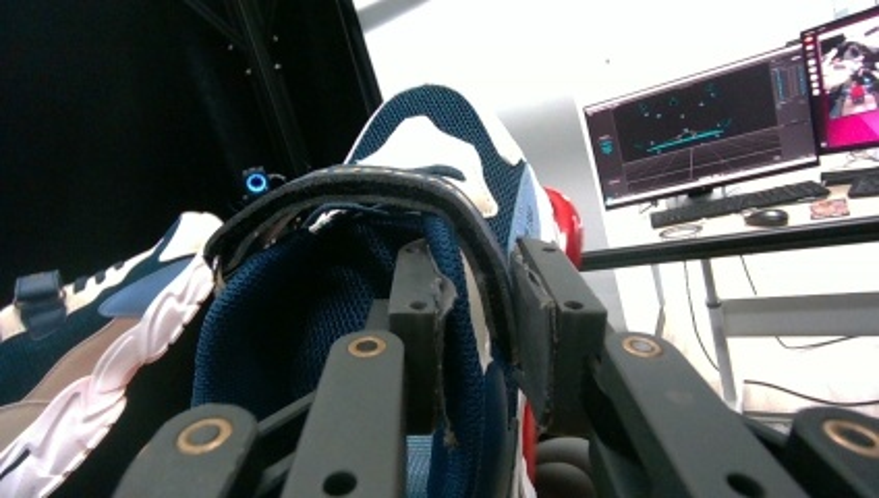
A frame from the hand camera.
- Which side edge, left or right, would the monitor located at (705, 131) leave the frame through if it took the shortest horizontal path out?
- right
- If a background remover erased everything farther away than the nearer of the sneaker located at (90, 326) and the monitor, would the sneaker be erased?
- no
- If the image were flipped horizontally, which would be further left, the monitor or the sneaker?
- the monitor
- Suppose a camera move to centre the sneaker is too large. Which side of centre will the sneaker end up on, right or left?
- right
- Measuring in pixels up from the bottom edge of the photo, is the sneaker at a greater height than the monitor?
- no
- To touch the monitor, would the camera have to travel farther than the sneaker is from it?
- yes
